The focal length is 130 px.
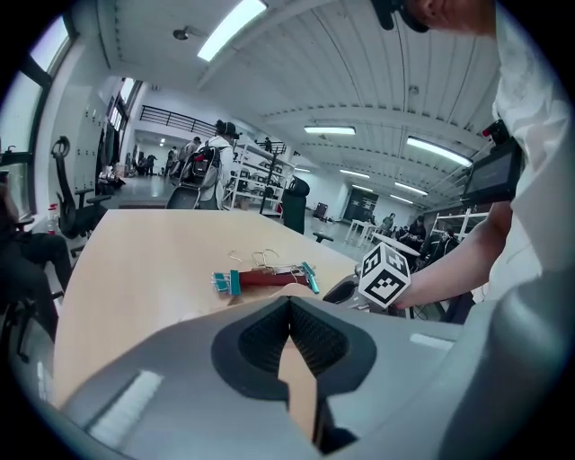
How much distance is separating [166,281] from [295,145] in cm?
529.8

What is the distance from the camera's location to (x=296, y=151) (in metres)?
4.665

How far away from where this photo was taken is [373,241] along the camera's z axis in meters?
4.928

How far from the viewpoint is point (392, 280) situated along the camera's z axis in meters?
0.174

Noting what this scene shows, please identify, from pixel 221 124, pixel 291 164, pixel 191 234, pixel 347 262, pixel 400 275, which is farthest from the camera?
pixel 291 164

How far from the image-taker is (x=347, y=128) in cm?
212.6

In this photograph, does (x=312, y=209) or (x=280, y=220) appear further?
(x=312, y=209)

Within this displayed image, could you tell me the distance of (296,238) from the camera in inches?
31.13

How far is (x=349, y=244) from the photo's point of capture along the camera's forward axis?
155.10 inches

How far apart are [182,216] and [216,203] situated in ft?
2.416

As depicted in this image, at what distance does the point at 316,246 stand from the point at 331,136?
3.940 meters

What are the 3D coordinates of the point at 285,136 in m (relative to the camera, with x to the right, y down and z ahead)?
(-0.055, -3.097, 4.013)

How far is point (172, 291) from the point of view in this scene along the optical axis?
22.1 centimetres

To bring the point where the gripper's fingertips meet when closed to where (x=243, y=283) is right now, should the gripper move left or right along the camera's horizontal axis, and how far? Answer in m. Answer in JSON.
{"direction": "left", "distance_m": 0.111}

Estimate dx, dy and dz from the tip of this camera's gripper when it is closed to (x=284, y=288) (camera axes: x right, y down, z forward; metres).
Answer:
(-0.014, 0.094, 0.208)

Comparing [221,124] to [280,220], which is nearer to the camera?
[221,124]

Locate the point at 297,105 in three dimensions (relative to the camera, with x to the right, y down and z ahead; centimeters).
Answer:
(23.8, -269.6, 235.8)

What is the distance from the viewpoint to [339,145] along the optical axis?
3.799 metres

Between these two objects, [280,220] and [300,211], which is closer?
[300,211]

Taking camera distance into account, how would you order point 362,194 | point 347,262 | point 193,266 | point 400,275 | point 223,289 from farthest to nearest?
1. point 362,194
2. point 347,262
3. point 193,266
4. point 223,289
5. point 400,275

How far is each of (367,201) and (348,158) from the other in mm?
1820

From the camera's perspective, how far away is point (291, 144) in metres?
4.345

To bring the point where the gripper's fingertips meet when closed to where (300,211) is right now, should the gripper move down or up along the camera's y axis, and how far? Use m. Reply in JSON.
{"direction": "up", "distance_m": 0.231}

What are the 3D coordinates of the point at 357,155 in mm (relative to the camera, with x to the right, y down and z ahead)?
(2197, -2295, 3686)

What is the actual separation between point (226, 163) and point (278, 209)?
3603 millimetres

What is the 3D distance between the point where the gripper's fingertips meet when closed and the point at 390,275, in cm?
16.6

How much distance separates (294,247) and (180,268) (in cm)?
47.7
